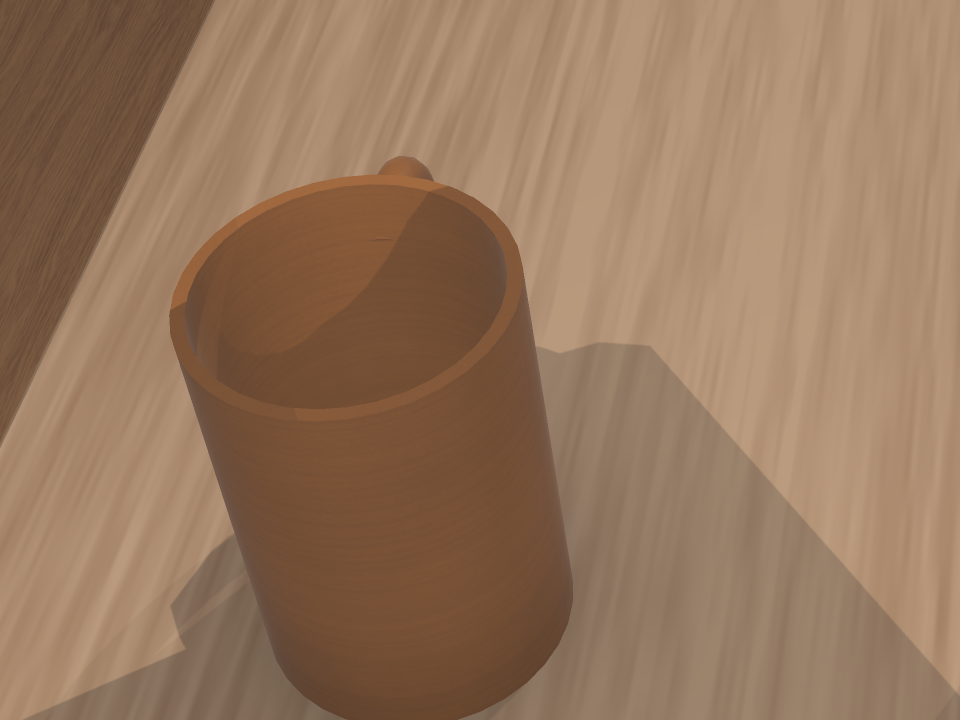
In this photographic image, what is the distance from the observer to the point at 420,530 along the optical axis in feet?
1.336

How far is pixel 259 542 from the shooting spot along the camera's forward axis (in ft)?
1.384

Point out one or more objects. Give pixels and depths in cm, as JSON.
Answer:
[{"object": "mug", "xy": [397, 493], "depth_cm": 39.9}]

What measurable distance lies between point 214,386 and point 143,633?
0.341ft

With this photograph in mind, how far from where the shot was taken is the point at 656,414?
0.504 meters

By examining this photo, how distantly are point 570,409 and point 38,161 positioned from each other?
136.3 cm

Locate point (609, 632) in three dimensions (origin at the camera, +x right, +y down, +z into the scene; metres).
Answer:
(0.028, 0.059, 0.460)

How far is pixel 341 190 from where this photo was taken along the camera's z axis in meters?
0.431

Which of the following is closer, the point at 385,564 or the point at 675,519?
the point at 385,564

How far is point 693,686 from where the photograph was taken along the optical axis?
44.7 cm

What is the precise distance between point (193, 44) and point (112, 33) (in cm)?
132.2

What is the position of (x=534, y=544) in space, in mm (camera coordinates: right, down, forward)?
(11, 37, 434)

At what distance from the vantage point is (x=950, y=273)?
1.721 ft

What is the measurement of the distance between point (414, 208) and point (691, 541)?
10.3 centimetres

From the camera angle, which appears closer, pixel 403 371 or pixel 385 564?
pixel 385 564

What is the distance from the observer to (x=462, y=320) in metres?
0.449

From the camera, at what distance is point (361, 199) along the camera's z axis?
1.419ft
